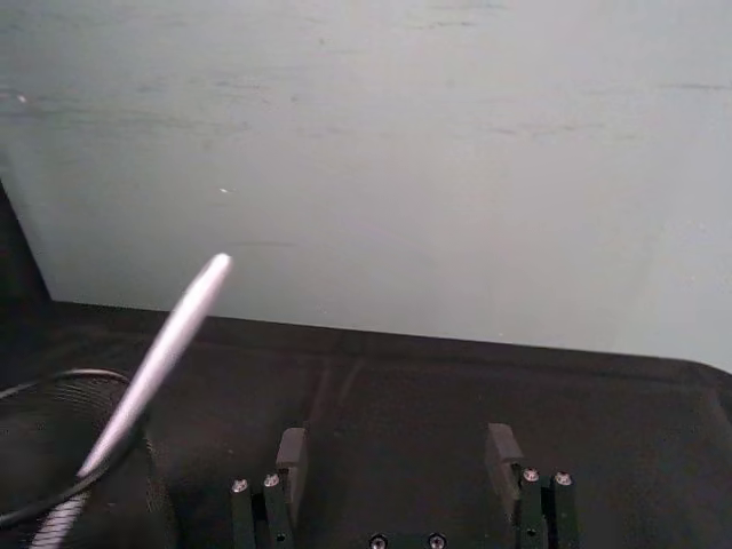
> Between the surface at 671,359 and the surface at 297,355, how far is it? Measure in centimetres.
~31.6 cm
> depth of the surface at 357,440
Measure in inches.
~12.3 in
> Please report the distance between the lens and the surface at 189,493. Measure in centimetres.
~28.2 cm
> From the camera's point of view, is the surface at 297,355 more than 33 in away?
no
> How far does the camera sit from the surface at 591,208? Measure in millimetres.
~637 mm
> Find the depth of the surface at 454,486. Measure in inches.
~11.1 in
